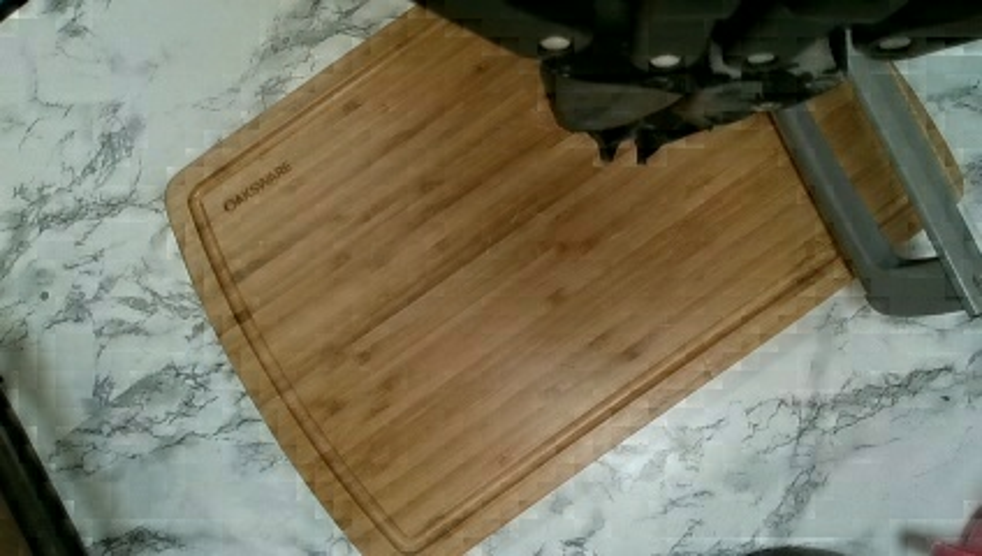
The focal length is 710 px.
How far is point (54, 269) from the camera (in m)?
0.467
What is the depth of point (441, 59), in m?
0.453
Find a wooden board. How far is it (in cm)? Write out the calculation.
Position in the image: (510, 302)
Edges: (359, 46), (629, 431)
Size in pixels = √((629 - 359)² + (431 - 46)²) = 470 px
Real size ≈ 29.2 cm
Distance from the camera = focal length × real size / size in pixels = 710 × 29.2 / 470 = 44.1 cm
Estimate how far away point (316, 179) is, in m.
0.448
